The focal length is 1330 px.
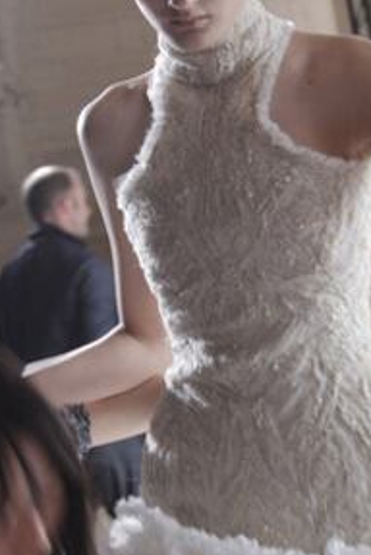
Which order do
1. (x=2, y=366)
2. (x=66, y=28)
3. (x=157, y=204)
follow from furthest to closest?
(x=66, y=28) > (x=157, y=204) > (x=2, y=366)

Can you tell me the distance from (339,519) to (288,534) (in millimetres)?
72

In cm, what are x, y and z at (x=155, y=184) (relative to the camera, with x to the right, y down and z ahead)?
(-4, -14, 196)

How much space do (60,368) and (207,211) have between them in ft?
1.34

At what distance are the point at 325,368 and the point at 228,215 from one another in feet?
0.83

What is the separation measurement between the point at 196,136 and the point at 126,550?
23.5 inches

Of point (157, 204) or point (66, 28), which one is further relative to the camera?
point (66, 28)

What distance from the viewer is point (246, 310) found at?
1.84 meters

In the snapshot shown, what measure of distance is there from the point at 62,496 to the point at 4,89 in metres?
10.7

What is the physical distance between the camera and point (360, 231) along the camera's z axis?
1893mm

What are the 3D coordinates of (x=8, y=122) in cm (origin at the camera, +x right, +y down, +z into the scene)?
(-157, -138, 1207)

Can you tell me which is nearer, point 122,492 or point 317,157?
point 317,157

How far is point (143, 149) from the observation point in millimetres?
2011

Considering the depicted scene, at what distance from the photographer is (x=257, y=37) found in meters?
1.93

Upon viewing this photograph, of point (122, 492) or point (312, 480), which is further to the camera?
point (122, 492)

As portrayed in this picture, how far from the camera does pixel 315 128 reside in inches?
73.6

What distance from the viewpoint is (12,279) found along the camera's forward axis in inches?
205

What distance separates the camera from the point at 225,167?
1.89m

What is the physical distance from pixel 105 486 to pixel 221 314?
9.62ft

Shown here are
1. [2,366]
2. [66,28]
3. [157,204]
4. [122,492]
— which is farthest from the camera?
[66,28]

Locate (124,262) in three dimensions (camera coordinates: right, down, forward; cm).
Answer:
(-10, -3, 223)

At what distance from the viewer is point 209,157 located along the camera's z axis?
1.91 metres

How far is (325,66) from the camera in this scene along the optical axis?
6.18ft
